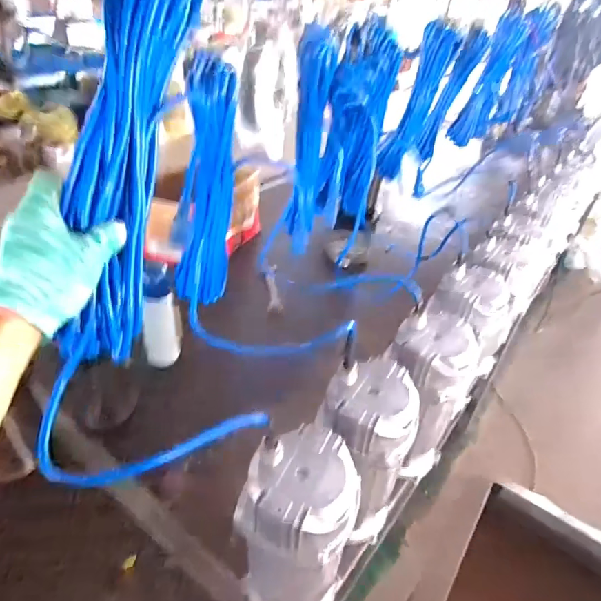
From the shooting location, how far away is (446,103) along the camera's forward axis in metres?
1.243

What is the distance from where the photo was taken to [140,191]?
0.435 metres

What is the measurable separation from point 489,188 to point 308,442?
1511 mm

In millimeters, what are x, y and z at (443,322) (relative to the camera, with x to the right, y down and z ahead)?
(228, 36, 719)

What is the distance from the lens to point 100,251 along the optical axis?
1.280ft

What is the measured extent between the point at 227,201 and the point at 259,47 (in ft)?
0.694

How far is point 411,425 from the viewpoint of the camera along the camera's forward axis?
0.605 meters

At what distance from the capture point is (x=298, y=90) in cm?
69.8

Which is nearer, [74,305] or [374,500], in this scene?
[74,305]

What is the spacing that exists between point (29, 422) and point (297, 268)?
735 millimetres

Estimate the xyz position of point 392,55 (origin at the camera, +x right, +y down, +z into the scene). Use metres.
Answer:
(0.173, -0.462, 0.849)

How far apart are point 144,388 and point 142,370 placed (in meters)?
0.037

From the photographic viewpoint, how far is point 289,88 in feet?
2.229

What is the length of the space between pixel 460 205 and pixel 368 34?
1141 mm

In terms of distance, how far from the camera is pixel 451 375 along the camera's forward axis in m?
0.674

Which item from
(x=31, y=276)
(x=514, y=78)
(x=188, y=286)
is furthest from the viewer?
(x=514, y=78)

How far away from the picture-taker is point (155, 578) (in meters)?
0.673

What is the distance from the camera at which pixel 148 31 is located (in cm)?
38.5

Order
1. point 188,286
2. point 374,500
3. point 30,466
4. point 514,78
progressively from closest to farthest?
point 374,500 → point 188,286 → point 30,466 → point 514,78

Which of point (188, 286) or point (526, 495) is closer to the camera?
point (188, 286)

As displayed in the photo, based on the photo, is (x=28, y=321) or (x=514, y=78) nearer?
(x=28, y=321)

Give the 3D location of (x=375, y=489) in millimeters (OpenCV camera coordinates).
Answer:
(107, 267, 638)
